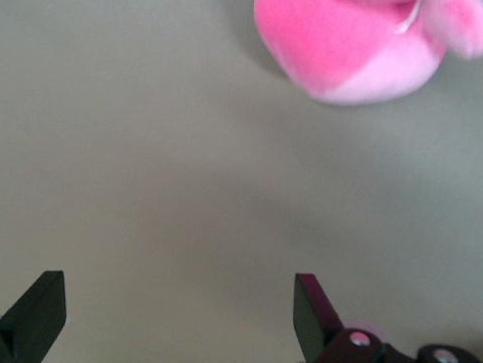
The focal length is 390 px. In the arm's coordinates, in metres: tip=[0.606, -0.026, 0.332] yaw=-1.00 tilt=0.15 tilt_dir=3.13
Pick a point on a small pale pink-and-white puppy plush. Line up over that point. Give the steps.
Small pale pink-and-white puppy plush: pixel (358, 20)
Going straight down, the gripper lands at: (217, 144)
Gap right in the picture ≈ 0.118 m
Gap up in the picture ≈ 0.127 m
Picture right, in the arm's axes = (cos(yaw), sin(yaw)) = (cos(-1.00), sin(-1.00)) = (0.540, -0.841)
Picture up, in the arm's axes = (-sin(yaw), cos(yaw)) = (0.841, 0.540)
Move = gap right · picture right + gap up · picture up = 0.118 · (0.540, -0.841) + 0.127 · (0.841, 0.540) = (0.171, -0.031) m
Goal = tip + move = (0.606, -0.026) + (0.171, -0.031) = (0.777, -0.057) m
Distance to move = √(0.171² + (-0.031)²) = 0.174 m
Lined up before moving (within 0.02 m)? 0.174 ≥ 0.02, so no
